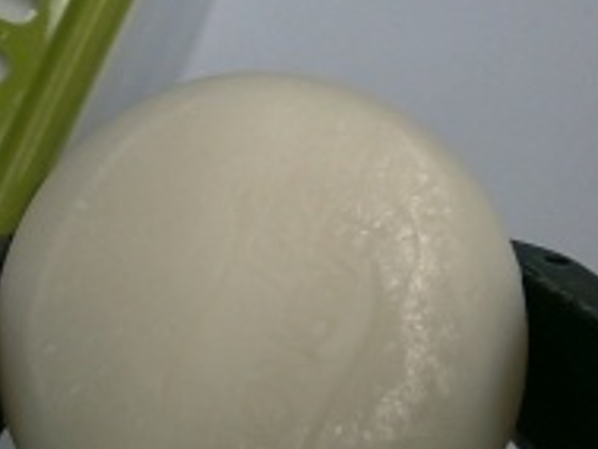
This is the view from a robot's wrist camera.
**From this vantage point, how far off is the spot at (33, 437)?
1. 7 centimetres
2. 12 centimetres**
1

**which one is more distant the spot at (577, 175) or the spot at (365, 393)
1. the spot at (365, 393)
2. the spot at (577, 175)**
2

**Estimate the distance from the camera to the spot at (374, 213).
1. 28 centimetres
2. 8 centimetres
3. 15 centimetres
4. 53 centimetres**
2

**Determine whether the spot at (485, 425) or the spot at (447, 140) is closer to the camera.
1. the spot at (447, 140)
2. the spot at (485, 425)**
2

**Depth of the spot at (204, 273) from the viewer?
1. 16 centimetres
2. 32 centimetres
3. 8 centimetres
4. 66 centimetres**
3

